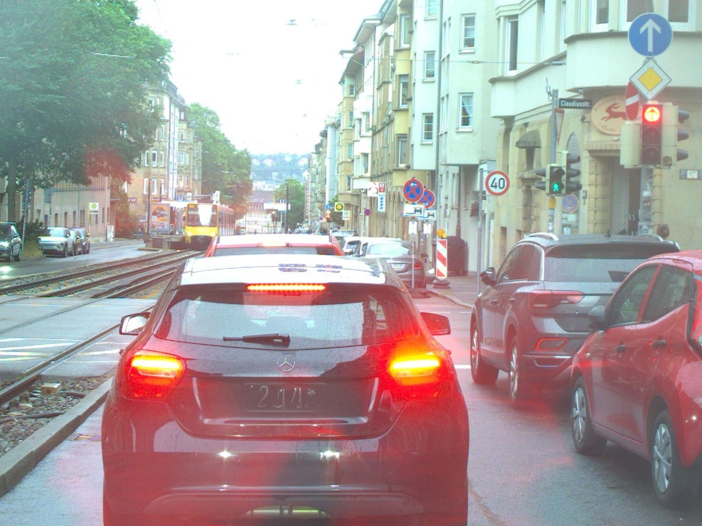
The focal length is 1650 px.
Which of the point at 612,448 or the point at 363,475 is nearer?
the point at 363,475

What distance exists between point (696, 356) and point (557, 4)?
120ft

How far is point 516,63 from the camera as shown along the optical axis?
48.8 m

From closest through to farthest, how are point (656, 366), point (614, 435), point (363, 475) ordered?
point (363, 475) < point (656, 366) < point (614, 435)

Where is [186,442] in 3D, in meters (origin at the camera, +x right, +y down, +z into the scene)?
(-0.75, 0.81, 7.52)

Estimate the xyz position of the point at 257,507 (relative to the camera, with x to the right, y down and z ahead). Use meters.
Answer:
(-0.43, 1.11, 7.52)

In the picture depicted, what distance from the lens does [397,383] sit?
24.7 ft

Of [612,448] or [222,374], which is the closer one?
[222,374]

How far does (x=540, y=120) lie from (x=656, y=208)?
7.50 meters

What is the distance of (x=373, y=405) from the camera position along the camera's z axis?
7605 mm

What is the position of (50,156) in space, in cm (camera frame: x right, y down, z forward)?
(-1416, -501, 7775)

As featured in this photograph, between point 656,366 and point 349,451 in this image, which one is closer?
point 349,451

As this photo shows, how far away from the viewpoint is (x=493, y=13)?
56.8 metres

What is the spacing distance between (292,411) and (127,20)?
6822 centimetres

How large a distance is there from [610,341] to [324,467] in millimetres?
4256

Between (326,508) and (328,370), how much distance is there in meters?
0.63

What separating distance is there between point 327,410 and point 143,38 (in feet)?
225

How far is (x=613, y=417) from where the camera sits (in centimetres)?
1098

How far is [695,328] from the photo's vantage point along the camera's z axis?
9.31 m

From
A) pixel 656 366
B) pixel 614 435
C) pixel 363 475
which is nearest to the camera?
pixel 363 475

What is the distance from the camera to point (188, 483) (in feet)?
24.7

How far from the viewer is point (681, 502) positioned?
9239mm

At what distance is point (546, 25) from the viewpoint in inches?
1803
